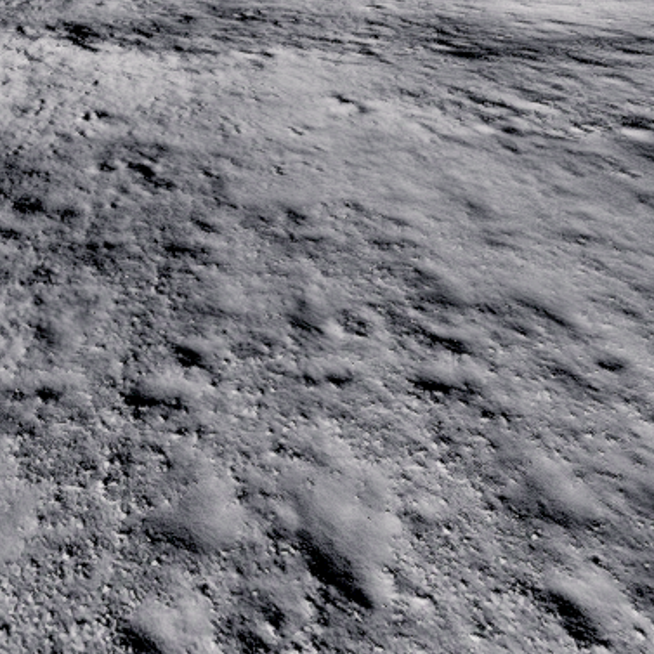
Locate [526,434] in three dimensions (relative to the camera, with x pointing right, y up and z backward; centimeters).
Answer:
(260, -138, -750)

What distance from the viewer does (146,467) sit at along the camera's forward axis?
6.89m

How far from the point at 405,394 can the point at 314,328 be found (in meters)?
1.94

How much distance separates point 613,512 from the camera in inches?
261

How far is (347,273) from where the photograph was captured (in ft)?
34.1

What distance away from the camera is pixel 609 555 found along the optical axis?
6226 millimetres

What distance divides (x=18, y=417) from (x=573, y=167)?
1395 centimetres

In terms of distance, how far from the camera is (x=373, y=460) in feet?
23.3

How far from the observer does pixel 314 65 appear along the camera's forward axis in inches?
903

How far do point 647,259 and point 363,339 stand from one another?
6.28m

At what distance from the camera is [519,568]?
20.0 feet

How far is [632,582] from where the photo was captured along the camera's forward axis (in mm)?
6015

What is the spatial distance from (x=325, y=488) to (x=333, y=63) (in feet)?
69.5

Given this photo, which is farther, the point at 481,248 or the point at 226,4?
the point at 226,4

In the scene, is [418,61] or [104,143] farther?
[418,61]

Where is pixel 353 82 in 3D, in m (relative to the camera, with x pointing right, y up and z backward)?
(0.98, 9.47, -20.85)

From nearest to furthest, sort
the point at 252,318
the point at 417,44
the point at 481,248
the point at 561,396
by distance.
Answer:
the point at 561,396 → the point at 252,318 → the point at 481,248 → the point at 417,44

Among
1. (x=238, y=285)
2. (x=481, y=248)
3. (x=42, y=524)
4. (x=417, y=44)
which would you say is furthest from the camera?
(x=417, y=44)

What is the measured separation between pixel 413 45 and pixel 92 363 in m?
24.1

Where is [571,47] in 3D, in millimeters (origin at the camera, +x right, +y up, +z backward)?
(11713, 13479, -26268)

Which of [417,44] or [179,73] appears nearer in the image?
[179,73]

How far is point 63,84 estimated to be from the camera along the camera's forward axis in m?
20.1

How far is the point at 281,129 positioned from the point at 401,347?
34.1 ft
